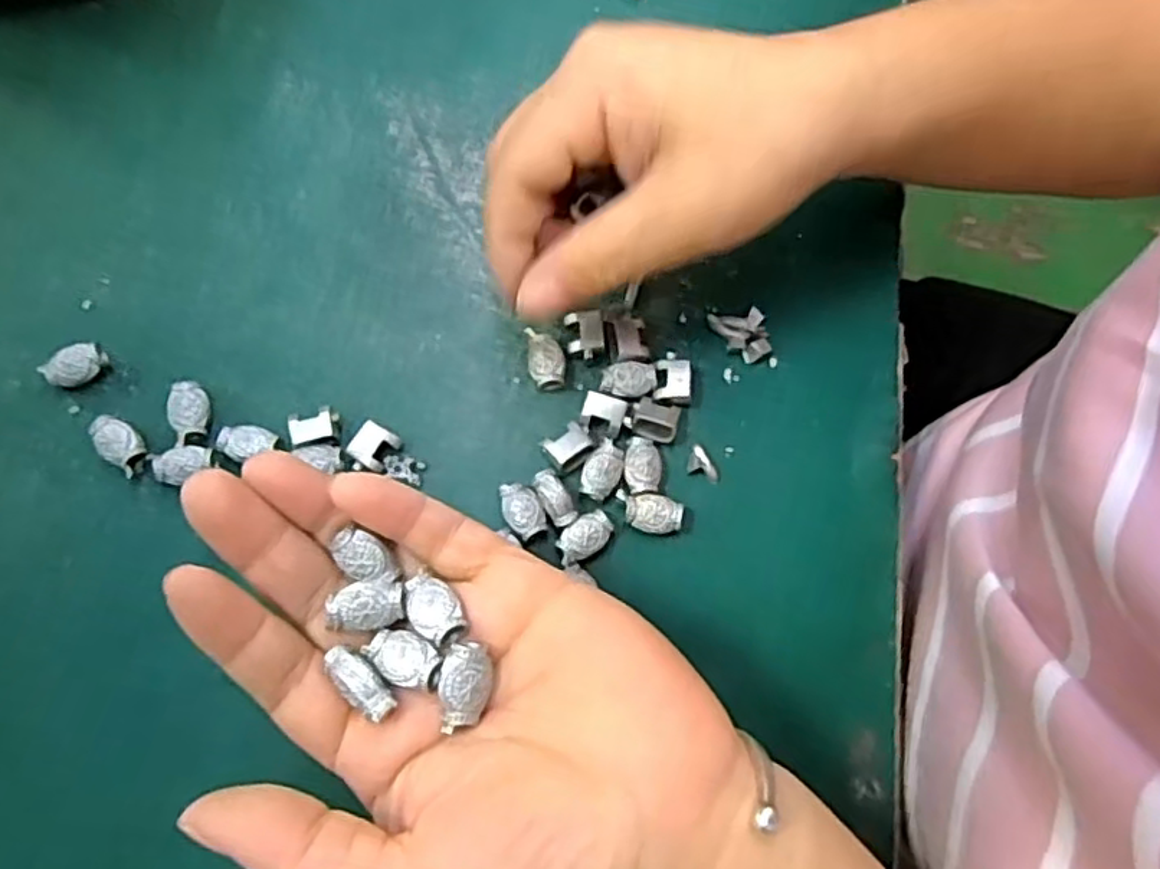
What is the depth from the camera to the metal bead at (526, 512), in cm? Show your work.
Edge pixels: (505, 484), (532, 539)
Actual size across the view ≈ 2.0 cm
Size in pixels = sqrt((532 - 505)^2 + (539 - 484)^2) = 61 px
Focal length ≈ 800 px
Distance from the camera = focal length * actual size / size in pixels = 800 * 2.0 / 61 = 26.2 cm
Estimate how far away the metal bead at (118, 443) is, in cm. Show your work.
Edge pixels: (91, 422), (143, 462)
Actual size across the view ≈ 2.2 cm
Size in pixels = sqrt((143 - 91)^2 + (462 - 422)^2) = 66 px
Distance from the camera = focal length * actual size / size in pixels = 800 * 2.2 / 66 = 26.7 cm
